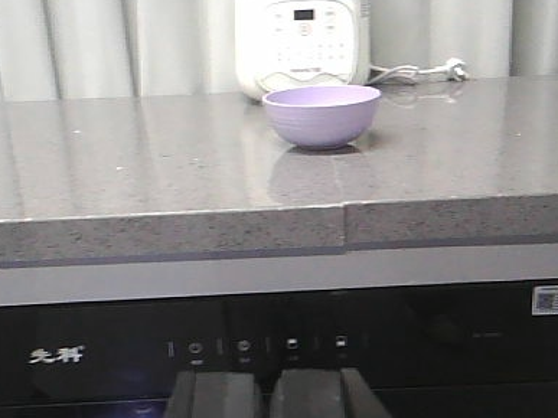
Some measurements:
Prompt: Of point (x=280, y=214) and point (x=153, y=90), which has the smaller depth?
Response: Point (x=280, y=214).

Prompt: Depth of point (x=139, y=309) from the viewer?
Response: 682 mm.

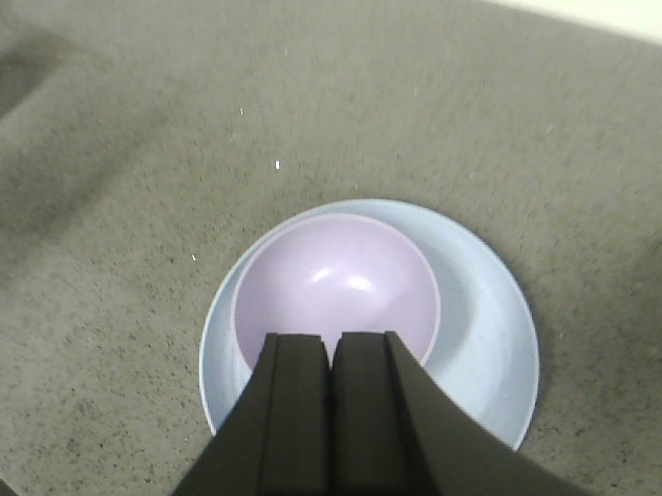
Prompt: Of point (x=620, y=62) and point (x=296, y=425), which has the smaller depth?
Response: Point (x=296, y=425).

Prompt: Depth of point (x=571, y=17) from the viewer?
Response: 518 mm.

